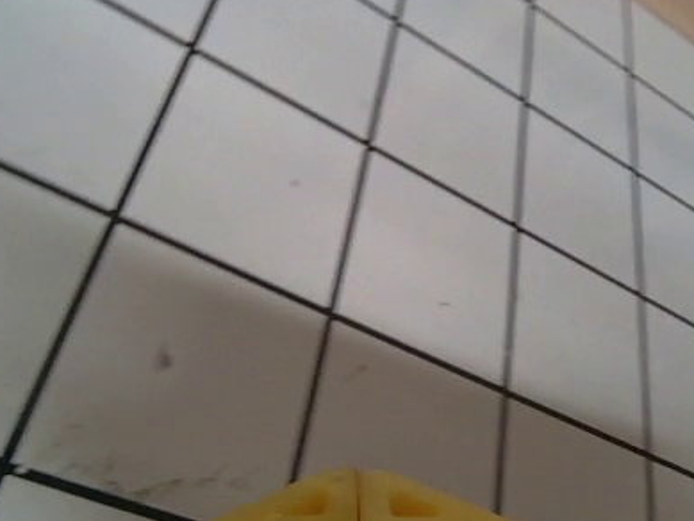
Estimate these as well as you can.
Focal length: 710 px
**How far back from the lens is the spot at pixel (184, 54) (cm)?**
32.6 cm

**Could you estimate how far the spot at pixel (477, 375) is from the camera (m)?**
0.339 m

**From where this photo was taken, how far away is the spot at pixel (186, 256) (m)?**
0.286 m

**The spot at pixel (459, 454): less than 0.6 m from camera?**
yes

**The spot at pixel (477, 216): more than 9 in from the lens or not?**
yes

